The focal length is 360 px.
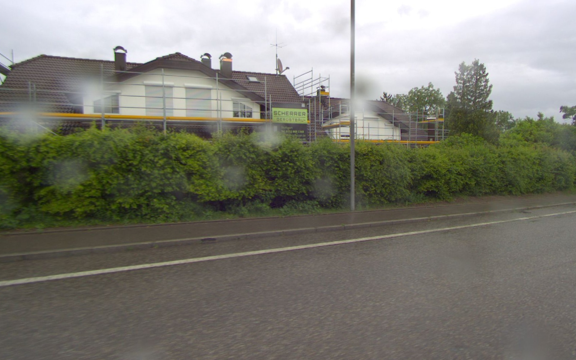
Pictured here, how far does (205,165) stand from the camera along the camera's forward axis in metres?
9.97

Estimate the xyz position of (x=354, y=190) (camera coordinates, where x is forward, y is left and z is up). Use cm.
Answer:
(1265, -237, -37)

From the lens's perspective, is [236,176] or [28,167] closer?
[28,167]

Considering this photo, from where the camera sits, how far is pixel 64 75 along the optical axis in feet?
66.1

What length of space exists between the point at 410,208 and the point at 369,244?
1975 millimetres

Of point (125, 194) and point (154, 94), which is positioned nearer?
point (125, 194)

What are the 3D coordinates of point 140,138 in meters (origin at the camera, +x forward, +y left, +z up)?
(8.90, 3.68, 0.98)

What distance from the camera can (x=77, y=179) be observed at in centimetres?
815

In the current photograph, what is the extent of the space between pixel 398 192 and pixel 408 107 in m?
48.5

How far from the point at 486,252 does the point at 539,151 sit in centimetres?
1866

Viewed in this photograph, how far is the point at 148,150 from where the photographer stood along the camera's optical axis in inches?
353

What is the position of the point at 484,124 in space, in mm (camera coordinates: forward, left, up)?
(20403, -11387, 3096)

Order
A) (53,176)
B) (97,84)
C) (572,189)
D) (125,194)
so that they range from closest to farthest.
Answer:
(53,176) < (125,194) < (97,84) < (572,189)

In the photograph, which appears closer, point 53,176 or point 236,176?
point 53,176

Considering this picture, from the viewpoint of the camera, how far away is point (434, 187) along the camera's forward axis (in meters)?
15.6

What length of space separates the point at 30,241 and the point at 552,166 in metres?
26.8

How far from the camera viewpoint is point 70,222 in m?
8.10

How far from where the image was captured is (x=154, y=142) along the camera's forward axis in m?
9.19

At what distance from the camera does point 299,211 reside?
11294mm

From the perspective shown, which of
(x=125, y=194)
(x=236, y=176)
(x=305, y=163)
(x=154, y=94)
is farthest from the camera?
(x=154, y=94)

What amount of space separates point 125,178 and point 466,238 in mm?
8403

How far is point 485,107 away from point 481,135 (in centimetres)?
161

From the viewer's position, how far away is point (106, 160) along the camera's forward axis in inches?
342
